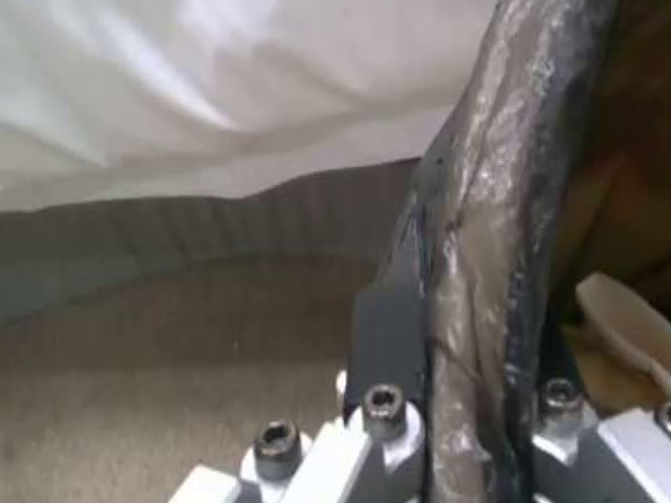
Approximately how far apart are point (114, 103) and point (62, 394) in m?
0.392

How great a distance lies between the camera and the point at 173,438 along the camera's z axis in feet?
2.058

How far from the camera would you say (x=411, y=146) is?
1.323ft

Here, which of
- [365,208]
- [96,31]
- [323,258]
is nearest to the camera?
[96,31]

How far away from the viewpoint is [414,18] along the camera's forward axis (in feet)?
1.075

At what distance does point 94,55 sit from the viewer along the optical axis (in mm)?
380

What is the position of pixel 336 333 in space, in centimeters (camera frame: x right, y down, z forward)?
(0.3, 7.3, 66.1)

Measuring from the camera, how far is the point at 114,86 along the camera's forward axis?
1.282ft

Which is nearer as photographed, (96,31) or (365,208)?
(96,31)

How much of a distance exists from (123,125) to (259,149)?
9.6 centimetres

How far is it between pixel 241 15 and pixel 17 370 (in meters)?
0.546

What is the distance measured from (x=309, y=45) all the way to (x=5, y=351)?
59.5 centimetres

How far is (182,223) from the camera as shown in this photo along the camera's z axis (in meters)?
0.654

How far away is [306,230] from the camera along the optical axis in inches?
25.64

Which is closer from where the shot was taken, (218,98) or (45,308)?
(218,98)

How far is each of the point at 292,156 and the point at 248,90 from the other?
0.056 m

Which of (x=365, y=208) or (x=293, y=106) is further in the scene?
(x=365, y=208)

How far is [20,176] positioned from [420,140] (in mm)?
309

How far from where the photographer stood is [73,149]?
429 mm

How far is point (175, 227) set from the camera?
26.05 inches

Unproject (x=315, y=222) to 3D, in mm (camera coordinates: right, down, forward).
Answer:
(-21, -25, 640)

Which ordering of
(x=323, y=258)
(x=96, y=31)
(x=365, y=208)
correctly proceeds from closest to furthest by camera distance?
(x=96, y=31), (x=365, y=208), (x=323, y=258)

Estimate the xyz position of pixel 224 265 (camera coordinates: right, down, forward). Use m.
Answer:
(-0.143, 0.014, 0.745)
